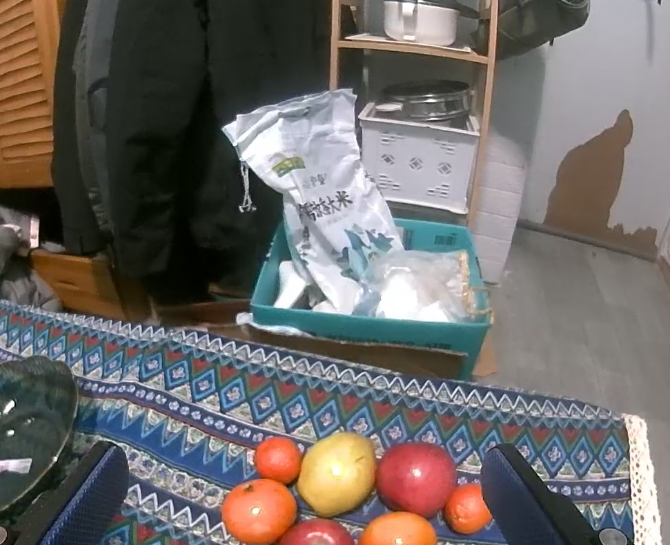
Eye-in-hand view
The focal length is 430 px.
The distance between the lens and point <7, 294> is 35 inches.
In terms of distance to the camera, between point <479, 494> and point <98, 437> the larger belongs to point <98, 437>.
The actual distance between point <479, 494> and point <617, 301> is close to 49 inches.
For point <147, 313> versus point <382, 464>, the deeper object is point <147, 313>.
The z-distance from the camera to point <626, 443> is 14 inches.
Looking through the camera, point <617, 301> is about 49 inches away.
Measured in 3D, the distance from point <98, 437> to point <626, 443> is 23 inches.
